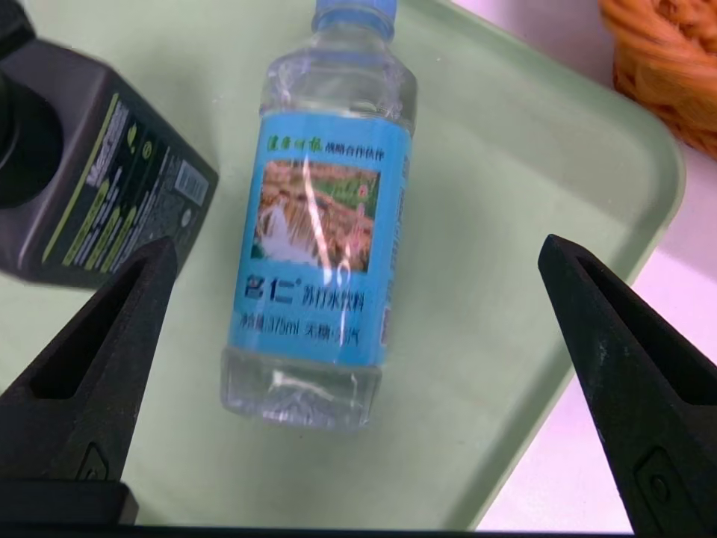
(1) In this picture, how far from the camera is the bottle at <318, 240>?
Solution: 15.9 centimetres
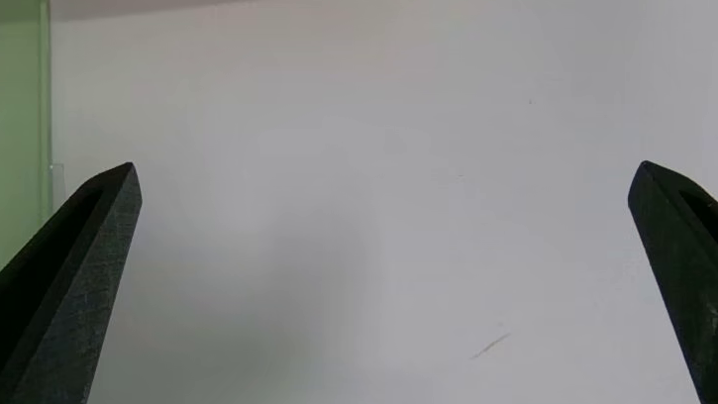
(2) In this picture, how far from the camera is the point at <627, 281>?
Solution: 32.1 centimetres
